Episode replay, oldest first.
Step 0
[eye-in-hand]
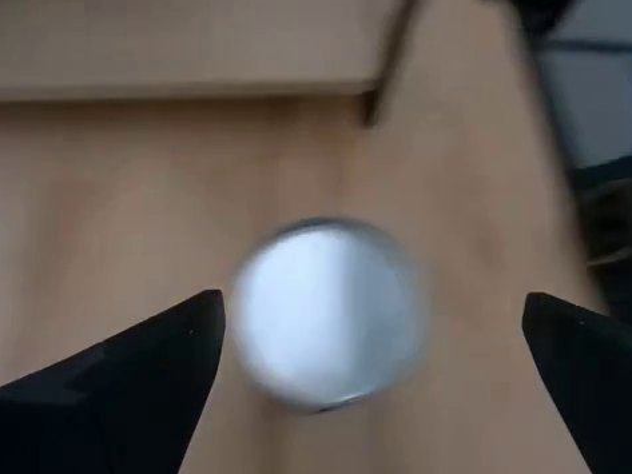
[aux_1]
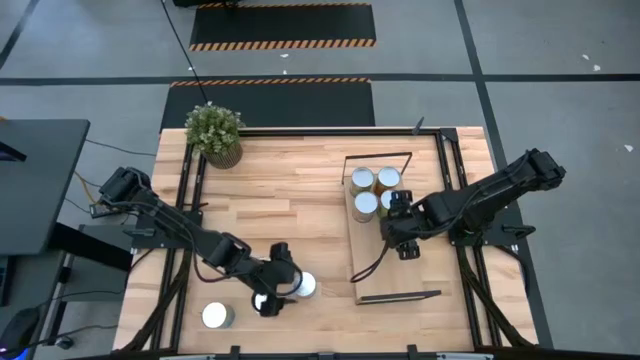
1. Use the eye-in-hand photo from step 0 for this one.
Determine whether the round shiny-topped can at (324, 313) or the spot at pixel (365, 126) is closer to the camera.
That's the round shiny-topped can at (324, 313).
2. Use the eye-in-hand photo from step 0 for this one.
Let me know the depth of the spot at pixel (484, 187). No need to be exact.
It's about 288 mm away.
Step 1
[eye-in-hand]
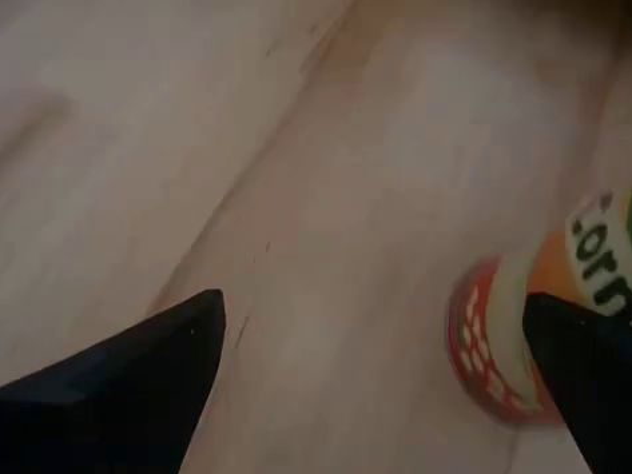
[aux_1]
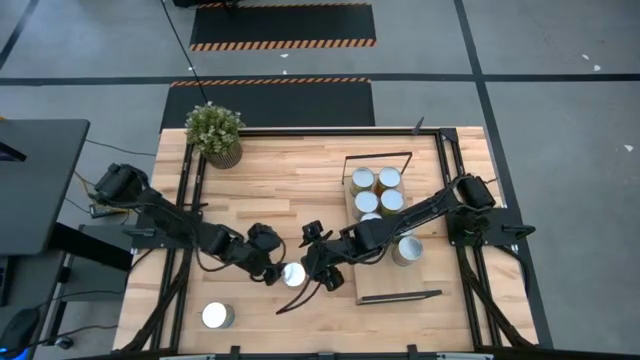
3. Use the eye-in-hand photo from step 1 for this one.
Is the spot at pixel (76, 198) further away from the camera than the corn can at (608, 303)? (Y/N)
Y
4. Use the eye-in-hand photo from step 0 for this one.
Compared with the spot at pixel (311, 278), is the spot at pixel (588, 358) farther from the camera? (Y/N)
N
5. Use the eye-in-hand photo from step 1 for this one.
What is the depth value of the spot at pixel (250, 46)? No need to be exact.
Maybe 191 mm.
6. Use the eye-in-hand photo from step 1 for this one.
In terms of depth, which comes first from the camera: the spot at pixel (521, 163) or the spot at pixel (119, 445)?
Closer: the spot at pixel (119, 445)
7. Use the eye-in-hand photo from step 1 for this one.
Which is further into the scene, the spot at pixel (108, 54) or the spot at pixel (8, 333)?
That's the spot at pixel (108, 54).
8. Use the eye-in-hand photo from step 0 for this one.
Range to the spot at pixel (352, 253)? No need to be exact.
I'd estimate 159 mm.
